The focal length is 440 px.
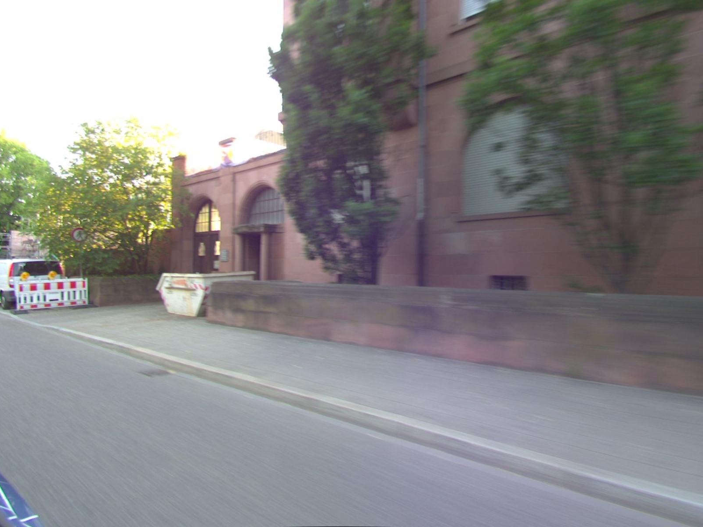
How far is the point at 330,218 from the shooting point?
8.11m

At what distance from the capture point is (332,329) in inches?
336

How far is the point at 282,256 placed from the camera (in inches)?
576

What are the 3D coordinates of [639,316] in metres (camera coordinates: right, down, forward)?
(3.44, 0.61, 5.33)

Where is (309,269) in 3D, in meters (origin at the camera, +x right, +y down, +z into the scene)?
(-1.28, 0.19, 13.17)

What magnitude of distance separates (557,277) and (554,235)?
0.81 metres

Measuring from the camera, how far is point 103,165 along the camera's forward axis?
17.7 metres

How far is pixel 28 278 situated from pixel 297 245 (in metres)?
9.71

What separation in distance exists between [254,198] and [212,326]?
6.21m

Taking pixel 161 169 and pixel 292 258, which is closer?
pixel 292 258

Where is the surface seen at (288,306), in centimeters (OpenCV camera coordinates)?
(-136, 89, 942)

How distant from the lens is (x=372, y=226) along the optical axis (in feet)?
25.2

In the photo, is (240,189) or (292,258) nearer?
(292,258)

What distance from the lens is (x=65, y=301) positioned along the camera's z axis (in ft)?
51.7

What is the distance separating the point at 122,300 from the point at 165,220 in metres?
3.57

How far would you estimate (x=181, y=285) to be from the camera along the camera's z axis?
42.7 ft

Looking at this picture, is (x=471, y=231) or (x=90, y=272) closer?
(x=471, y=231)

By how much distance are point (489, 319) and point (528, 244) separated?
3.17 metres

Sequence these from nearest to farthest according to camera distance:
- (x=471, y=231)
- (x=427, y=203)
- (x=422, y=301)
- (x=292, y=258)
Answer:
(x=422, y=301)
(x=471, y=231)
(x=427, y=203)
(x=292, y=258)

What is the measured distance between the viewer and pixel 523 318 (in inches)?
244

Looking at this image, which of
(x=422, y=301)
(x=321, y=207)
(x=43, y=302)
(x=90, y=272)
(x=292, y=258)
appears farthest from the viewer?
(x=90, y=272)

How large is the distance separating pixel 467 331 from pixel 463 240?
3651 millimetres

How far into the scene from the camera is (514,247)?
926cm
